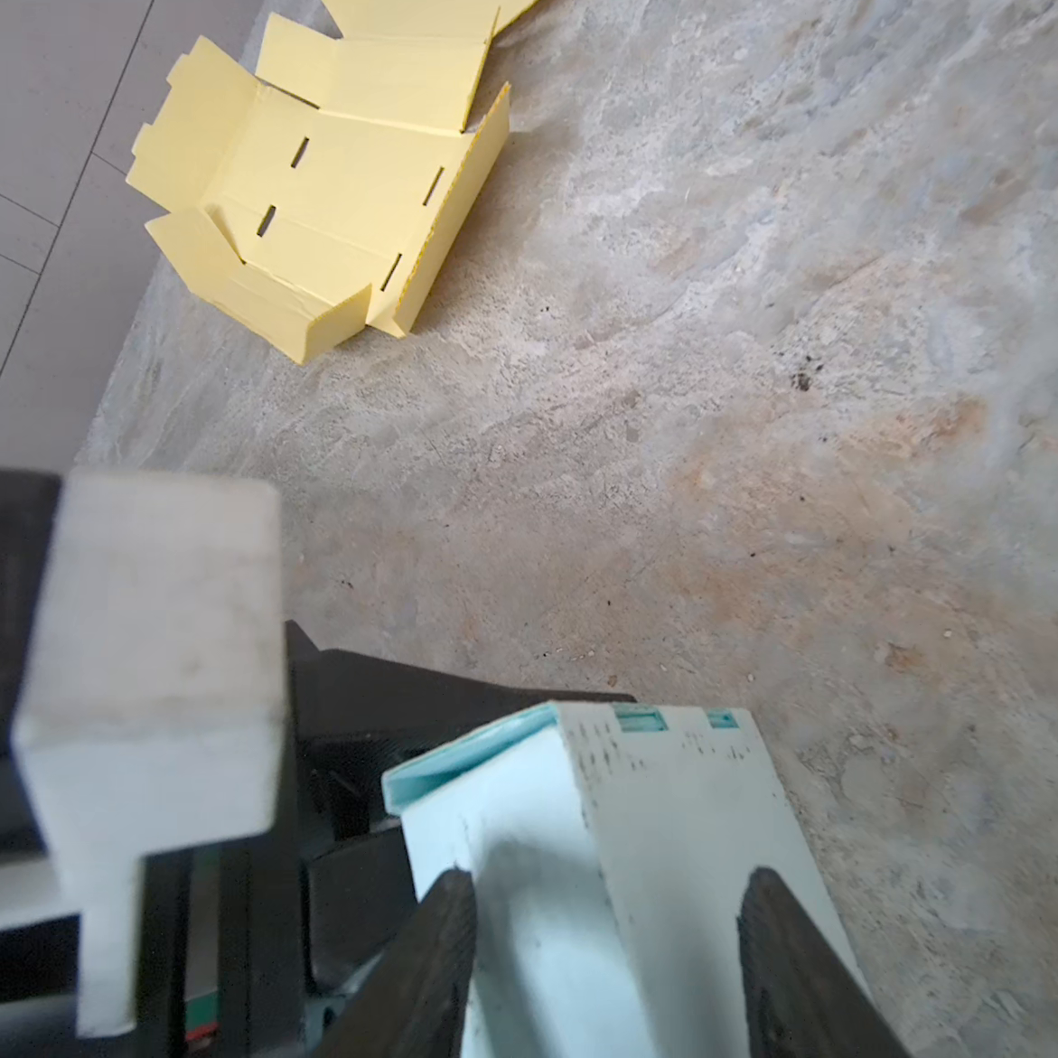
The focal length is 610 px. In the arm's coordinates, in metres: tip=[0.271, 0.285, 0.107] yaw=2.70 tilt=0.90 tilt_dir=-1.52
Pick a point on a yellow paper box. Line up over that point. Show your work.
Yellow paper box: pixel (313, 174)
Spot straight below the gripper: (589, 906)
Error right in the image ~ -0.241 m
Error up in the image ~ 0.339 m
Image right, in the arm's axes = (cos(yaw), sin(yaw)) = (cos(2.70), sin(2.70)) = (-0.904, 0.427)
Image up, in the arm's axes = (-sin(yaw), cos(yaw)) = (-0.427, -0.904)
Move = error right * image right + error up * image up = -0.241 * (-0.904, 0.427) + 0.339 * (-0.427, -0.904) = (0.073, -0.409) m
Target = tip + move = (0.271, 0.285) + (0.073, -0.409) = (0.344, -0.124) m
Length of the move = sqrt(0.073**2 + (-0.409)**2) = 0.415 m
Lined up before moving (within 0.02 m)? 0.415 >= 0.02, so no
